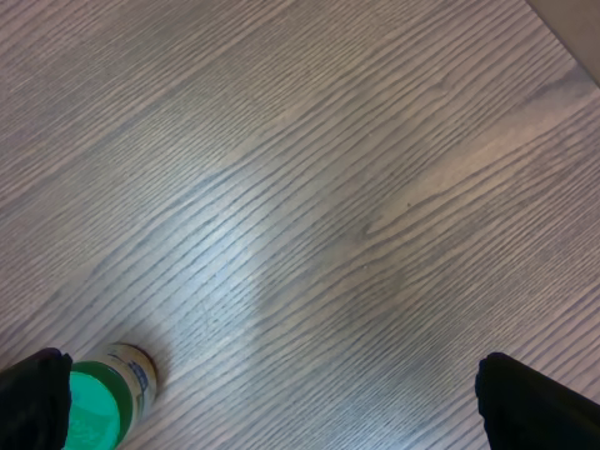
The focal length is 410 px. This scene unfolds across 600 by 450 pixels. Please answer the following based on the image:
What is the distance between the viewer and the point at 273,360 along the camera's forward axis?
0.350 m

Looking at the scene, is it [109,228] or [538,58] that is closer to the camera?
[109,228]

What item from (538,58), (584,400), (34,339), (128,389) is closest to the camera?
(584,400)

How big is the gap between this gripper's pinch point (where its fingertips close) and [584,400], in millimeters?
58

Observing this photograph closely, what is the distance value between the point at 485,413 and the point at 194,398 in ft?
0.995

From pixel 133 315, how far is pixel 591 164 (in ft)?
1.429

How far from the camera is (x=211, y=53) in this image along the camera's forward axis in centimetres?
36.5

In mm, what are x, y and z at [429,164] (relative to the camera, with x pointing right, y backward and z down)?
(116, -370, -55)

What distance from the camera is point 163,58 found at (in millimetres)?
362

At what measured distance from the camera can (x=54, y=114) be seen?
353 mm

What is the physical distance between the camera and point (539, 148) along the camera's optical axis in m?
0.378

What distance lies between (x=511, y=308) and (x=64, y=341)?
0.393m

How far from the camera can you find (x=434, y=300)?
0.362 meters

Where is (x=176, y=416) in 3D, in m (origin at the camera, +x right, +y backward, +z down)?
(-0.105, -0.342, 0.164)

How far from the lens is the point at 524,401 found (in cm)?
7.8

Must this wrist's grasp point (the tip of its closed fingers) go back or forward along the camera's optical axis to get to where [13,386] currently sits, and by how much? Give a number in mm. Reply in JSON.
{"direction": "back", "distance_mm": 24}

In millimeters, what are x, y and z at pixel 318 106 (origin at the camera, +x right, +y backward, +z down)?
(16, -368, -107)

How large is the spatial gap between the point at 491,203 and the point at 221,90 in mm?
264

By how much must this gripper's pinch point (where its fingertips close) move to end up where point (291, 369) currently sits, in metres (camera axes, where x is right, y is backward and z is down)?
(-0.003, -0.256, 0.090)

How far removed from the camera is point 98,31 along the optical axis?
0.360 m

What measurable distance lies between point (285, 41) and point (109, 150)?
0.188m

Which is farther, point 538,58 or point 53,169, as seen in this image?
point 538,58

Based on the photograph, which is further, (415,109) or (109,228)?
(415,109)

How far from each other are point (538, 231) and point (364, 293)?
168 millimetres

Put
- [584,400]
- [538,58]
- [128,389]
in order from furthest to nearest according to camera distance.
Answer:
[538,58] → [128,389] → [584,400]

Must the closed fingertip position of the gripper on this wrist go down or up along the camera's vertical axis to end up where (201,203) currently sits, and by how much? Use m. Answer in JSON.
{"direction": "up", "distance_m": 0.054}

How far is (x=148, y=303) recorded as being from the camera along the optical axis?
0.347 meters
